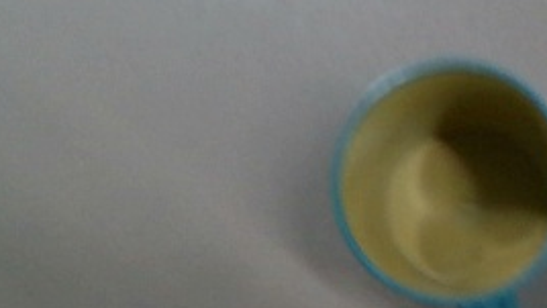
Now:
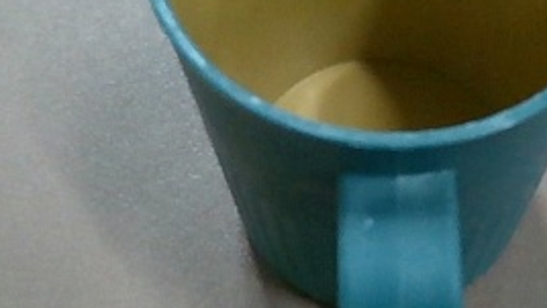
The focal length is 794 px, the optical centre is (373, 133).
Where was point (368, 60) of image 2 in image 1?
[440, 136]
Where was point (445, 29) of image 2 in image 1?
[483, 120]
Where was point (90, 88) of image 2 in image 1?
[284, 197]
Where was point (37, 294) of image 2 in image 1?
out of view
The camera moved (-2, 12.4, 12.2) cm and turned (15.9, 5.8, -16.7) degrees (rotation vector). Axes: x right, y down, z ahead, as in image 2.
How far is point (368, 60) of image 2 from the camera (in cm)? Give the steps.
In image 1: (440, 136)
Lens distortion: small
Without the rotation = (440, 136) rotated by (-15.9, -5.8, 16.7) degrees = (324, 367)
Shift in y = 367 - 60 = 307 px
Pixels from centre = 367 - 133 = 234 px
Depth = (focal length * move down - pixels from centre * move ahead) / shift = (794 * 12.4 - 234 * 12.2) / 307 = (9845.6 - 2854.8) / 307 = 6990.8 / 307 = 22.8 cm
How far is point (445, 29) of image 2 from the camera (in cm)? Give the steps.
In image 1: (483, 120)
Lens distortion: small
Without the rotation = (483, 120) rotated by (-15.9, -5.8, 16.7) degrees = (372, 363)
Shift in y = 363 - 29 = 334 px
Pixels from centre = 363 - 133 = 230 px
Depth = (focal length * move down - pixels from centre * move ahead) / shift = (794 * 12.4 - 230 * 12.2) / 334 = (9845.6 - 2806) / 334 = 7039.6 / 334 = 21.1 cm
